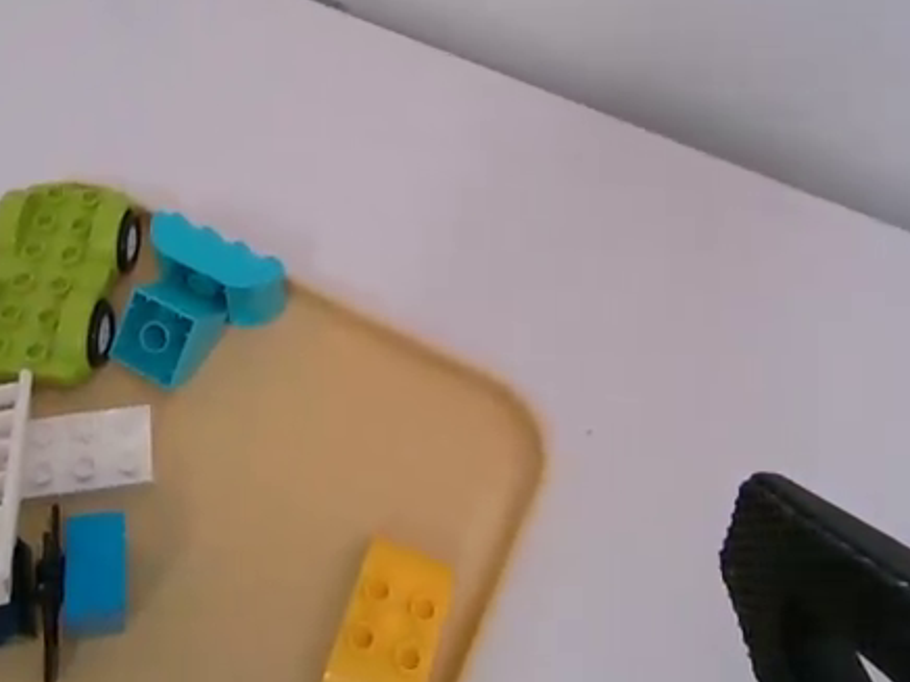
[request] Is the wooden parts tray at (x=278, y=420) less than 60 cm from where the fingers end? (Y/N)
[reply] Y.
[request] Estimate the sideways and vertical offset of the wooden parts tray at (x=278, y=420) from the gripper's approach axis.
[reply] Left: 2.4 cm and down: 14.7 cm.
